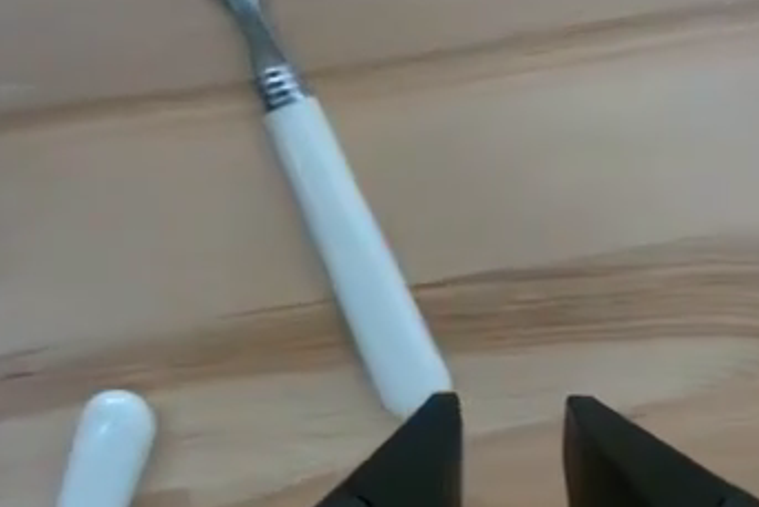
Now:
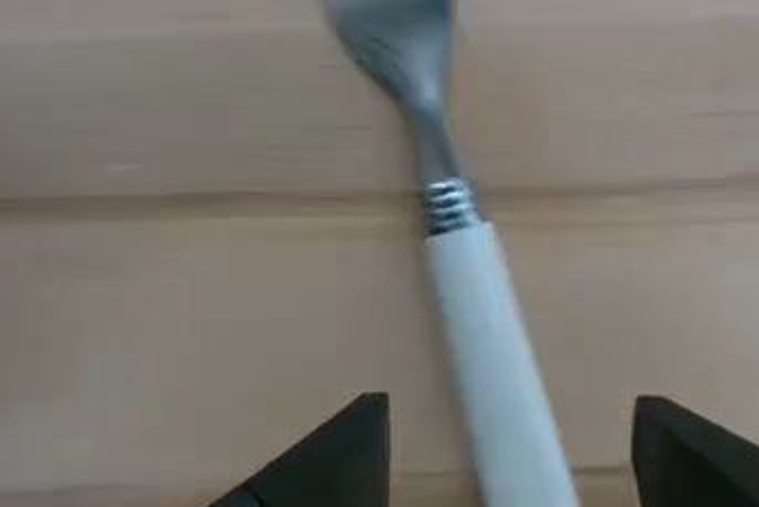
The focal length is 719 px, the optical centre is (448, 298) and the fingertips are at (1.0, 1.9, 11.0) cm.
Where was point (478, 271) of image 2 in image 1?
[310, 136]
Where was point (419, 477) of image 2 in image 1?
[294, 307]
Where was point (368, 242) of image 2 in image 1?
[221, 125]
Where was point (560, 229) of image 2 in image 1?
[369, 95]
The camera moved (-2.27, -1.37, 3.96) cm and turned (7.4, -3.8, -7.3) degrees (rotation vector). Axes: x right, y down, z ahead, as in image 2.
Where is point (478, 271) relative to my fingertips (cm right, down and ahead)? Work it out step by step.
Same point in image 1: (310, 136)
Lens distortion: small
With the camera's turn undone = (310, 136) rotated by (-7.4, 3.8, 7.3) degrees = (376, 220)
Parallax in x = 376 - 478 = -102 px
Pixels from centre = 376 - 448 = -72 px
Depth = (focal length × move right - pixels from centre × move ahead) / parallax = (719 × (-2.27) - (-72) × 3.96) / (-102) = (-1632.13 - (-285.12)) / (-102) = -1347.01 / (-102) = 13.2 cm
Right of the camera = (x - centre x) × depth / focal length = (478 - 448) × 13.2 / 719 = 0.6 cm
Down from the camera = (y - centre y) × depth / focal length = (271 - 298) × 13.2 / 719 = -0.5 cm
Offset = (right, down, depth) - fingertips = (0.6, -0.5, 13.2) - (1.0, 1.9, 11.0) = (-0.4, -2.4, 2.2) cm
Between the fingers? no
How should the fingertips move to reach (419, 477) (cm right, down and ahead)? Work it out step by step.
Same point in image 1: (294, 307)
Lens distortion: small
With the camera's turn undone = (294, 307) rotated by (-7.4, 3.8, 7.3) degrees = (336, 383)
Parallax in y = 383 - 477 = -94 px
Pixels from centre = 383 - 298 = 85 px
Depth = (focal length × move down - pixels from centre × move ahead) / parallax = (719 × (-1.37) - 85 × 3.96) / (-94) = (-985.03 - 336.6) / (-94) = -1321.63 / (-94) = 14.1 cm
Right of the camera = (x - centre x) × depth / focal length = (419 - 448) × 14.1 / 719 = -0.6 cm
Down from the camera = (y - centre y) × depth / focal length = (477 - 298) × 14.1 / 719 = 3.5 cm
Offset = (right, down, depth) - fingertips = (-0.6, 3.5, 14.1) - (1.0, 1.9, 11.0) = (-1.6, 1.6, 3.1) cm
Between the fingers? no
